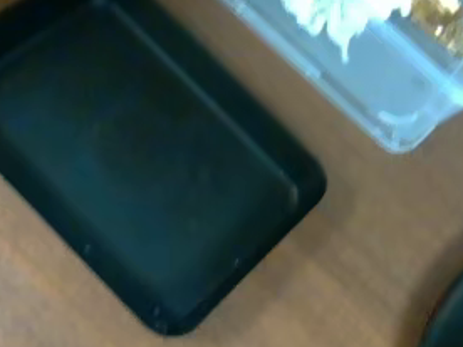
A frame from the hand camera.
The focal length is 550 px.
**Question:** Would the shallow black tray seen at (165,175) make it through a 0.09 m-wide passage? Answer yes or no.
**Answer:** No

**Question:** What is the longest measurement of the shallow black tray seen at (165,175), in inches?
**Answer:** 10.7 in

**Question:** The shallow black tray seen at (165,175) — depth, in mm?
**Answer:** 437 mm

